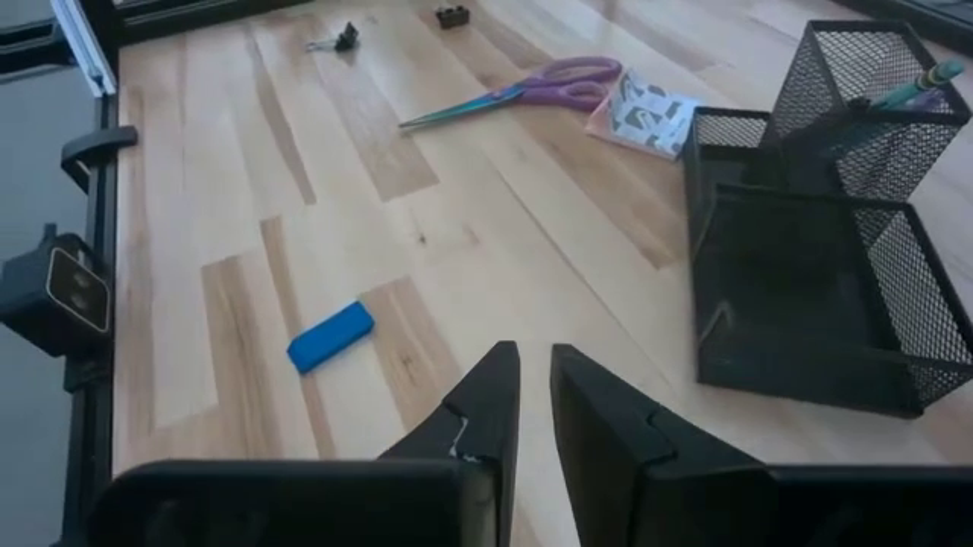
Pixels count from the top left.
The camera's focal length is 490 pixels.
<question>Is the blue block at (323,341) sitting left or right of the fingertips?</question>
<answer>left</answer>
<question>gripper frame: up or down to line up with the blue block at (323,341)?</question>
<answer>down</answer>
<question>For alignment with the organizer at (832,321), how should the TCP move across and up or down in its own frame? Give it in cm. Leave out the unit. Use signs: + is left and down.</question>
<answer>-18.4, 6.6</answer>
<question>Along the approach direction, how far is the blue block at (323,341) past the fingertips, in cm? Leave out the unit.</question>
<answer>15.6</answer>
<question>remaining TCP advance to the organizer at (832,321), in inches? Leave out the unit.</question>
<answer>6.1</answer>
